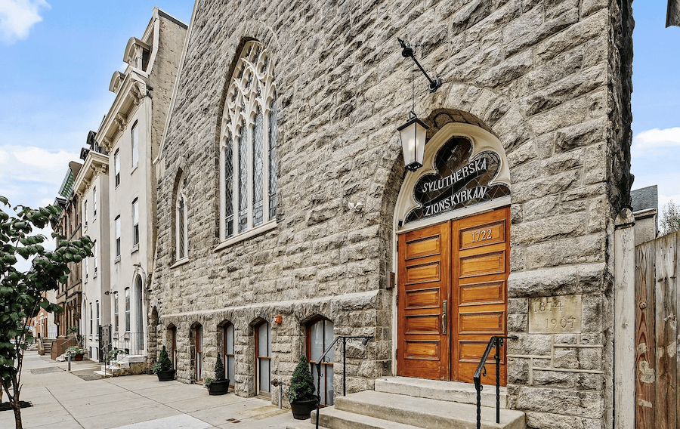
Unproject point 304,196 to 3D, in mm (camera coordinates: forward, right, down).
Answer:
(8016, -633, -313)

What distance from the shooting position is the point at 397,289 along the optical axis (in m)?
6.40

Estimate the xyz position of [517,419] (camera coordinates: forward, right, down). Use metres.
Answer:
(4.19, 1.64, 1.89)

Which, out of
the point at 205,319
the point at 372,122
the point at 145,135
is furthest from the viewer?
the point at 145,135

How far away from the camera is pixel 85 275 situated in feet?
82.2

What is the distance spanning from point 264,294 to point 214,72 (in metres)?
6.26

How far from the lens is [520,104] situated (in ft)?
15.7

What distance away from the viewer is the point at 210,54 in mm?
12195

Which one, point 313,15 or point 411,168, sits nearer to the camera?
point 411,168

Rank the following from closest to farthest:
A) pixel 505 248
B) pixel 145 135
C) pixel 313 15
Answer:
pixel 505 248
pixel 313 15
pixel 145 135

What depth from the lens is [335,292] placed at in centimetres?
709

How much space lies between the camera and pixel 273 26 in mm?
9297

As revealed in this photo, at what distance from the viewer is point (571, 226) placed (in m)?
4.23

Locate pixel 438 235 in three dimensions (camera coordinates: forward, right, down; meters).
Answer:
(5.92, 1.28, 0.27)

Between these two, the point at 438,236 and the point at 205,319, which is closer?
the point at 438,236

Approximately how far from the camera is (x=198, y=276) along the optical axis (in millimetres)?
11867

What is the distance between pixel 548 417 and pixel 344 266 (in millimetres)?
3512

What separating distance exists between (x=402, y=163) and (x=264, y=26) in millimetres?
5267

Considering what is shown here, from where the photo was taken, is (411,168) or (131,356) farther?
(131,356)

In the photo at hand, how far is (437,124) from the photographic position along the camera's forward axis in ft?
19.5

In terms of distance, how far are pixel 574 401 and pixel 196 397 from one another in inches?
315

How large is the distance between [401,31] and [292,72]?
9.45 feet

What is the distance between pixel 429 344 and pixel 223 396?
573 centimetres
